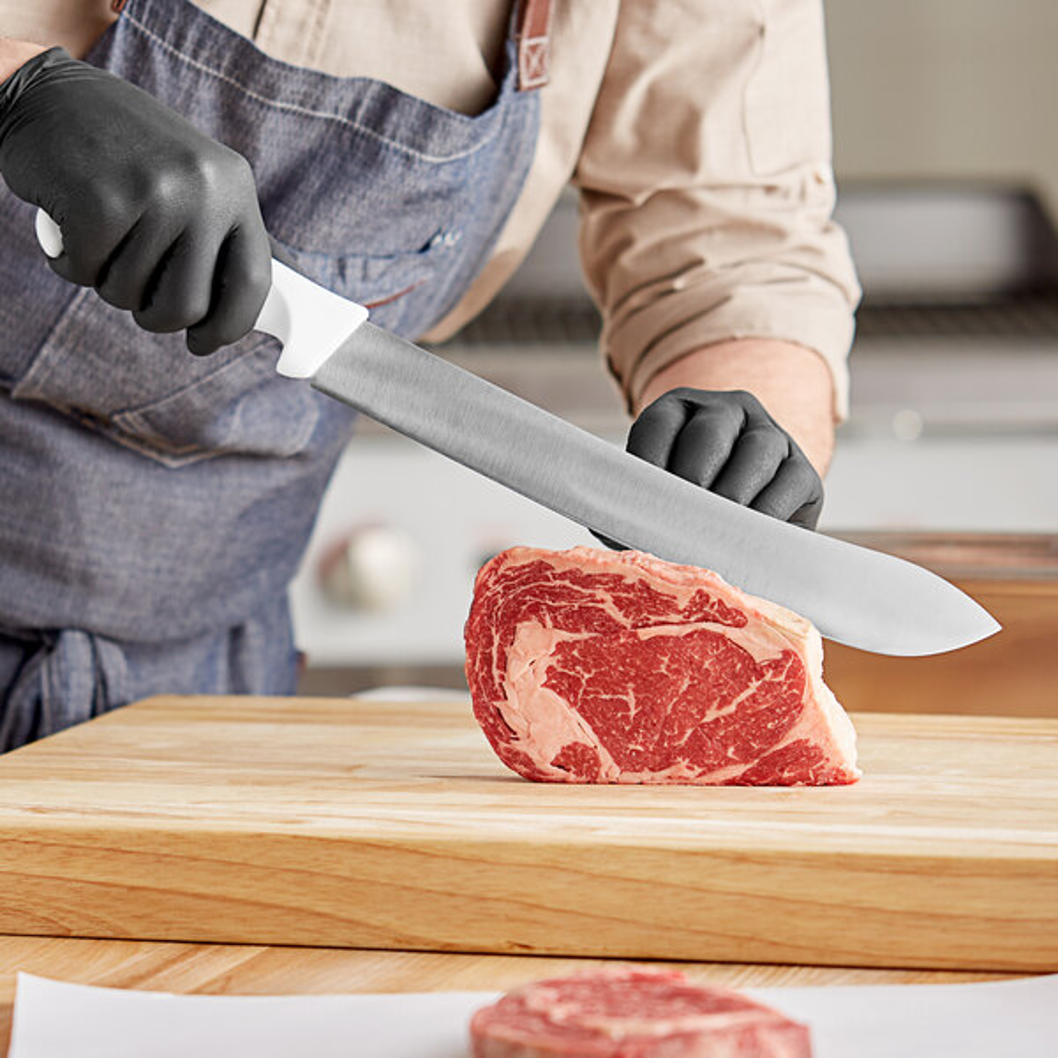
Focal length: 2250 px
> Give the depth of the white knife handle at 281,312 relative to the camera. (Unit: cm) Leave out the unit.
91.9
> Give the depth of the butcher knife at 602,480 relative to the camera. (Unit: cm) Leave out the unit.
93.6
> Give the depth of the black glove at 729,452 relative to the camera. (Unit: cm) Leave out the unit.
97.4
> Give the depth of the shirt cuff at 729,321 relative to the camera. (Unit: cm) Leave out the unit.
112.4
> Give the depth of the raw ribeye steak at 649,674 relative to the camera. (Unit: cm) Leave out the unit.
89.9
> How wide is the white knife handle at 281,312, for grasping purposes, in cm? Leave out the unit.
4.1
